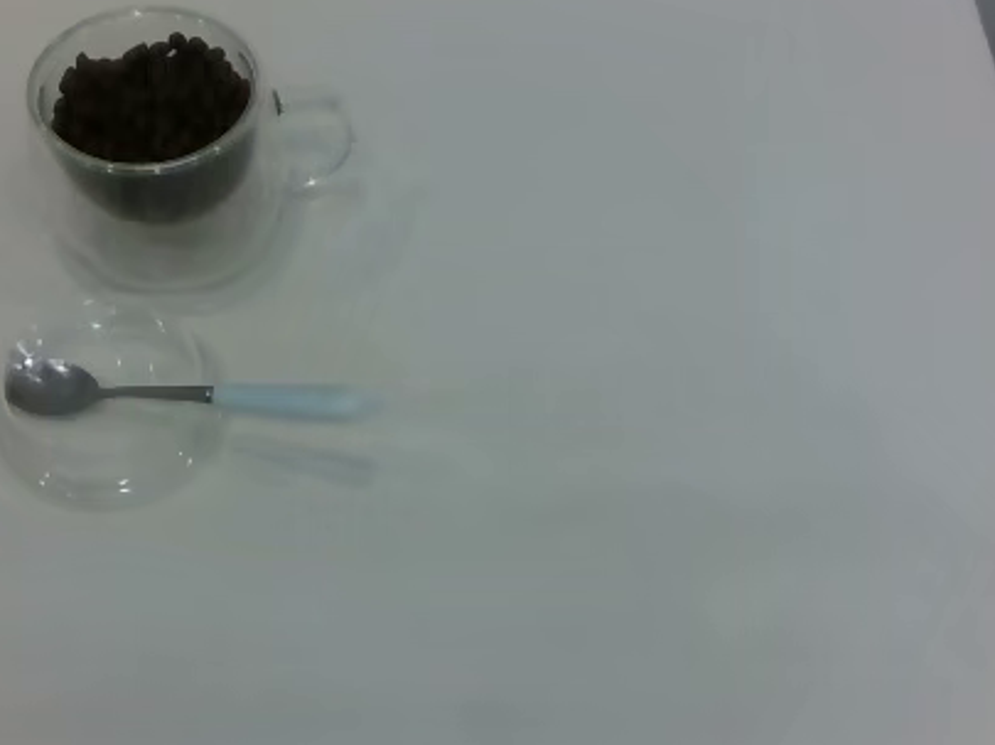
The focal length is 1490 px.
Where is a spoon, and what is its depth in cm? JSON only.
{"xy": [50, 387], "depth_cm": 56.8}
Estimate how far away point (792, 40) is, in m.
0.68
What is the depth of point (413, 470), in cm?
55.5
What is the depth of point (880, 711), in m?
0.50
